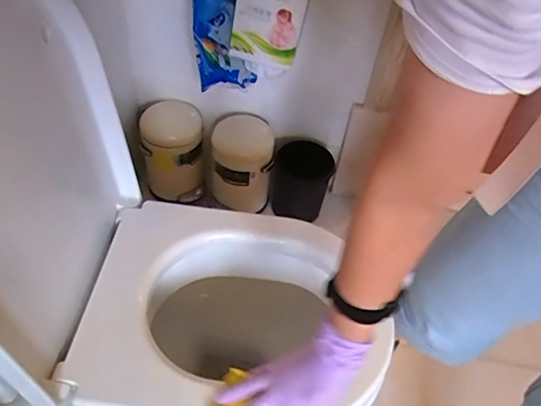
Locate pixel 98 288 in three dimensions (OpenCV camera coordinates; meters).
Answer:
(-0.242, 0.120, 0.646)

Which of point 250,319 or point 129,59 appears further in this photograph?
point 129,59

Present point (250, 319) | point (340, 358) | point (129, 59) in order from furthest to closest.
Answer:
point (129, 59) → point (250, 319) → point (340, 358)

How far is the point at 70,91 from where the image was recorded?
591 mm

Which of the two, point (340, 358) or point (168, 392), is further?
point (168, 392)

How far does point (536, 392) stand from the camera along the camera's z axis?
2.206ft

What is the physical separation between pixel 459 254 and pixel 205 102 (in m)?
0.942

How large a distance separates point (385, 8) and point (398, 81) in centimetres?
27.2

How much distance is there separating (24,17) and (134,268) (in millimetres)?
365

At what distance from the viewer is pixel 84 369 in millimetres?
715

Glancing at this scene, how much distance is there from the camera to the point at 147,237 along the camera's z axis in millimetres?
716

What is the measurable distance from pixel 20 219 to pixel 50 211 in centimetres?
5.2

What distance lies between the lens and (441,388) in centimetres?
99.3

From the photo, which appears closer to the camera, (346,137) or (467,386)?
(467,386)

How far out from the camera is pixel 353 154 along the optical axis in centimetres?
133.0

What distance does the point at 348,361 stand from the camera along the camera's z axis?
1.645 feet

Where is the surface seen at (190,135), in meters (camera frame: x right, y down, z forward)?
(-0.224, -0.188, 1.288)

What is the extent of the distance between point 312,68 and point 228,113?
266mm

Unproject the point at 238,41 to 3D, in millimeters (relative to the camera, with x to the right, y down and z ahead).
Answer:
(-71, -355, 1021)

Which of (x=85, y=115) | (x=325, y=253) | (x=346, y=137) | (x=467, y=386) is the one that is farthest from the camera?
(x=346, y=137)

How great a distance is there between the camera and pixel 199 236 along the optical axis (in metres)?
0.729

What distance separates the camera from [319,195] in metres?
1.325

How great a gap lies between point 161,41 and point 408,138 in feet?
3.447
